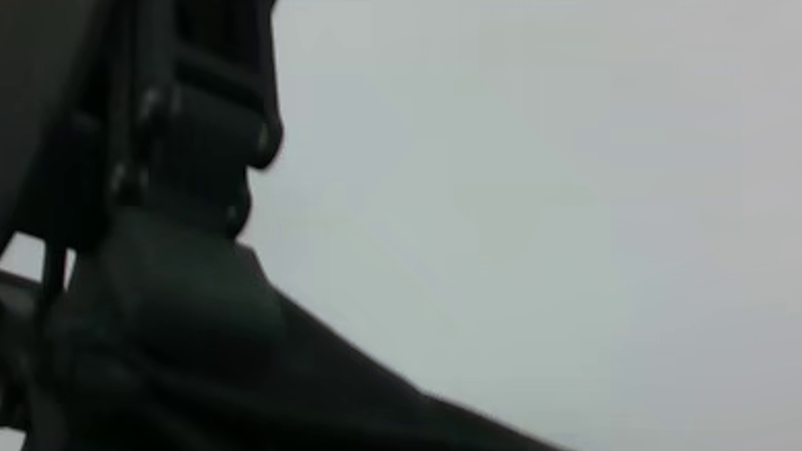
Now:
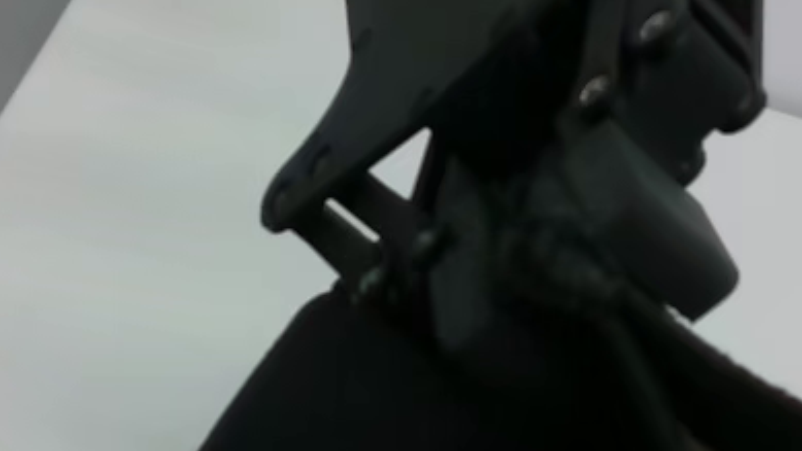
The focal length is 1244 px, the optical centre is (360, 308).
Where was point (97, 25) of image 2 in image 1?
out of view
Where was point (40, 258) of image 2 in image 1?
out of view
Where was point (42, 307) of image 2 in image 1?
out of view
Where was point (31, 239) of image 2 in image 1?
out of view
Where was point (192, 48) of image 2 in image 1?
out of view
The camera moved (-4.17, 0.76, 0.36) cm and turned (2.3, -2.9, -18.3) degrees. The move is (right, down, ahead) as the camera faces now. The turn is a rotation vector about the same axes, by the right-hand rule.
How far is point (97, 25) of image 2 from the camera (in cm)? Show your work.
In image 1: out of view, so can't triangulate
Estimated depth ≈ 64.5 cm
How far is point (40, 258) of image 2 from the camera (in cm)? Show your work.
In image 1: out of view, so can't triangulate
Estimated depth ≈ 51.6 cm
